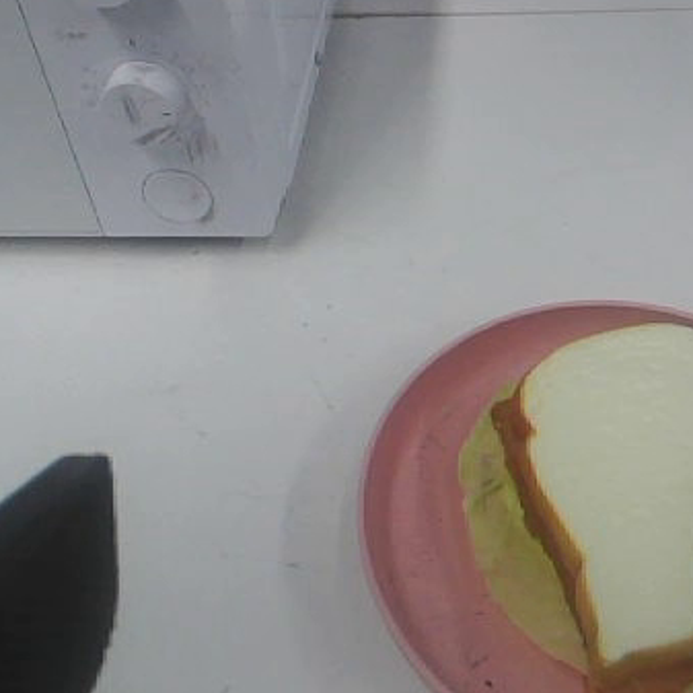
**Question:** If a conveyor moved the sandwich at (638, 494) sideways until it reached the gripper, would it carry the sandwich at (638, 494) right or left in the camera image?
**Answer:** left

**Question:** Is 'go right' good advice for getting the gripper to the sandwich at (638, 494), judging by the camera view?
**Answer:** yes

